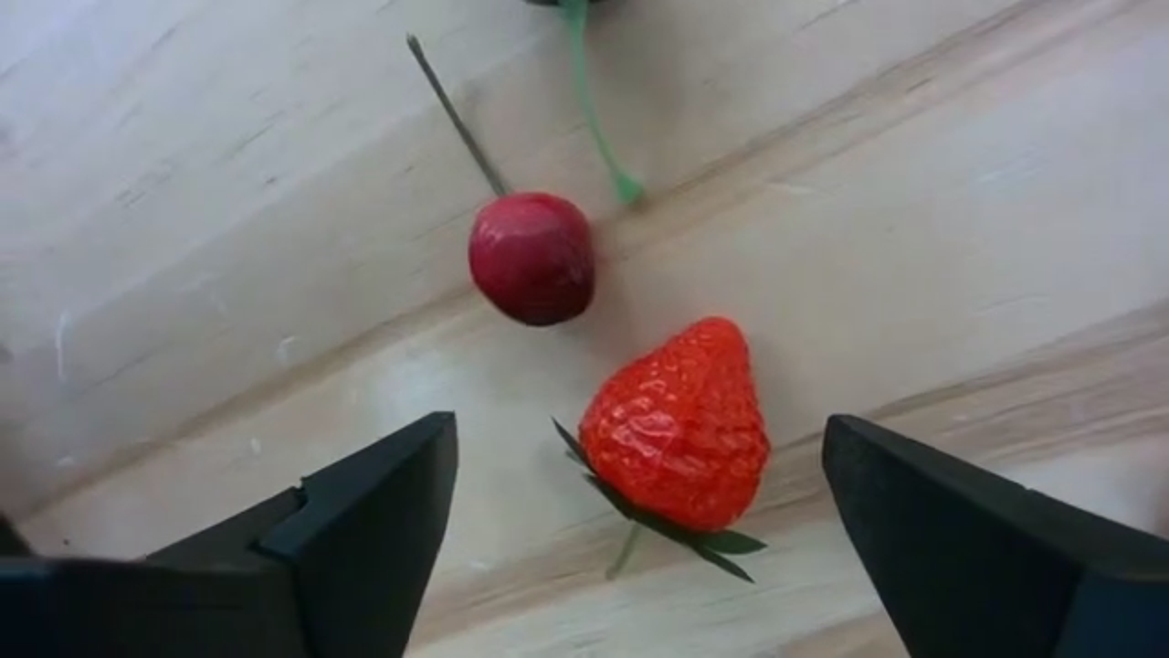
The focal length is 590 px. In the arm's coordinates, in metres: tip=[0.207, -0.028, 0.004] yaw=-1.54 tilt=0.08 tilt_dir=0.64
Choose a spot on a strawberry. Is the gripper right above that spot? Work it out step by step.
Strawberry: pixel (680, 426)
Going straight down, the gripper lands at: (644, 437)
Gap right in the image ≈ 0.004 m
Gap up in the image ≈ 0.011 m
Image right, in the arm's axes = (cos(yaw), sin(yaw)) = (cos(-1.54), sin(-1.54)) = (0.031, -1.000)
Image up, in the arm's axes = (-sin(yaw), cos(yaw)) = (1.000, 0.031)
Move = gap right × image right + gap up × image up = 0.004 × (0.031, -1.000) + 0.011 × (1.000, 0.031) = (0.011, -0.004) m
Target = tip + move = (0.207, -0.028) + (0.011, -0.004) = (0.218, -0.032) m
Distance to move = √(0.011² + (-0.004)²) = 0.012 m
Lined up (within 0.02 m)? 0.012 < 0.02, so yes
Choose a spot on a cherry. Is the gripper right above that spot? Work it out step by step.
Cherry: pixel (532, 256)
Going straight down, the gripper lands at: (644, 437)
Gap right in the image ≈ -0.019 m
Gap up in the image ≈ 0.036 m
Image right, in the arm's axes = (cos(yaw), sin(yaw)) = (cos(-1.54), sin(-1.54)) = (0.031, -1.000)
Image up, in the arm's axes = (-sin(yaw), cos(yaw)) = (1.000, 0.031)
Move = gap right × image right + gap up × image up = -0.019 × (0.031, -1.000) + 0.036 × (1.000, 0.031) = (0.035, 0.020) m
Target = tip + move = (0.207, -0.028) + (0.035, 0.020) = (0.242, -0.008) m
Distance to move = √(0.035² + 0.020²) = 0.040 m
Lined up (within 0.02 m)? 0.040 ≥ 0.02, so no
